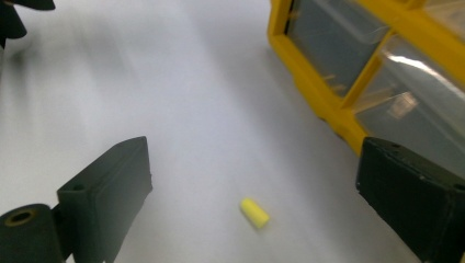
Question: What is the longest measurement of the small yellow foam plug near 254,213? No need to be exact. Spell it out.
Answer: three centimetres

